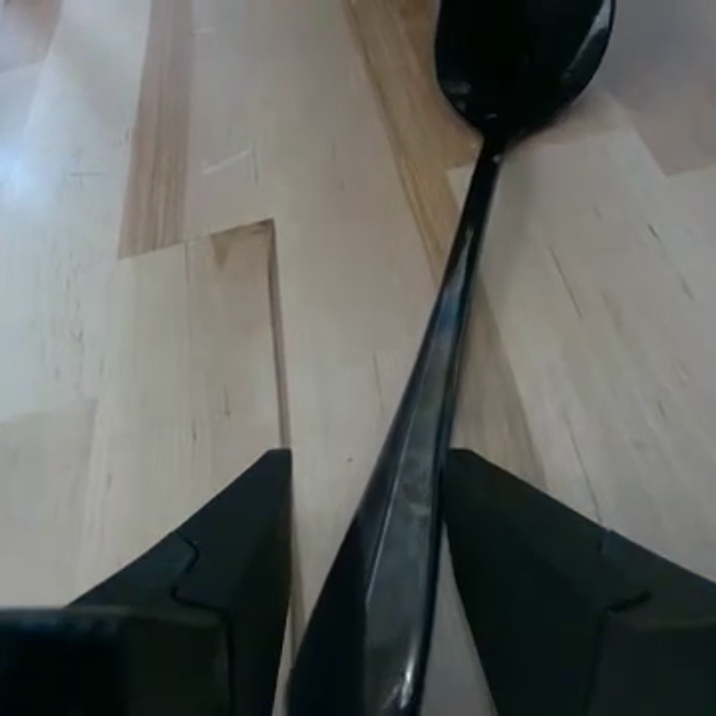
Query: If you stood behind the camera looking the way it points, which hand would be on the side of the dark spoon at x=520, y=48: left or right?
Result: right
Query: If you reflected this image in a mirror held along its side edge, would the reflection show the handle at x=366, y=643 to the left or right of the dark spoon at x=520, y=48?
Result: right
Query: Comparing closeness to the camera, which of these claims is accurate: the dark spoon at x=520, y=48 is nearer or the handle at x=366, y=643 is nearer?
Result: the handle is nearer
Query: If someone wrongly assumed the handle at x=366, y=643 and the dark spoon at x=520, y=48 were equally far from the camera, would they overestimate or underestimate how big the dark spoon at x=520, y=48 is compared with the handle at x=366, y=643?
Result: underestimate
